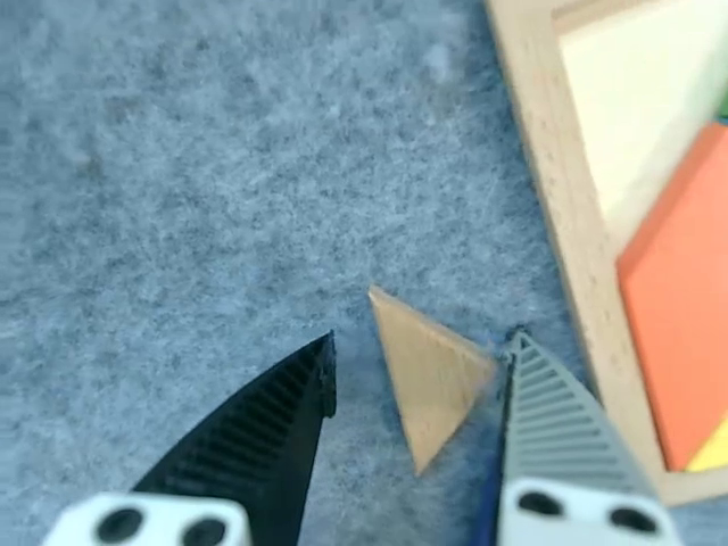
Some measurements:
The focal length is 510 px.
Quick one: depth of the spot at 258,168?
It's roughly 109 mm from the lens.
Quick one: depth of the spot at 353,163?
It's roughly 107 mm from the lens.
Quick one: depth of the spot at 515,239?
It's roughly 109 mm from the lens.
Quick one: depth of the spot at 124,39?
It's roughly 104 mm from the lens.
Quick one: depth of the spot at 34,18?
It's roughly 104 mm from the lens.
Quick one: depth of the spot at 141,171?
It's roughly 112 mm from the lens.
